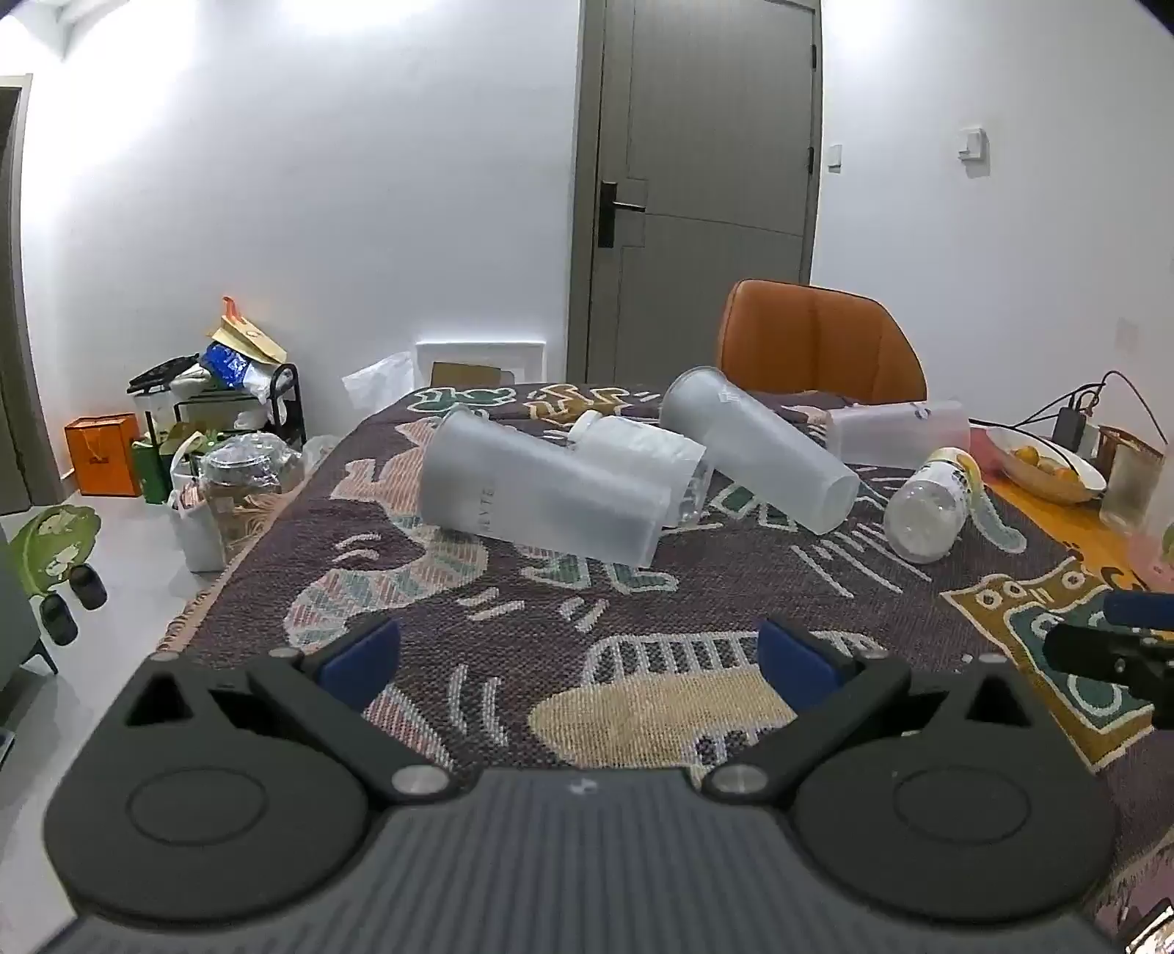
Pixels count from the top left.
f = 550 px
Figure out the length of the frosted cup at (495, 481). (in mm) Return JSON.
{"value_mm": 145}

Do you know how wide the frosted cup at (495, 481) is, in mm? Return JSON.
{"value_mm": 63}

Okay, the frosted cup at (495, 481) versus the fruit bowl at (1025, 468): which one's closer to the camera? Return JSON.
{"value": "frosted cup"}

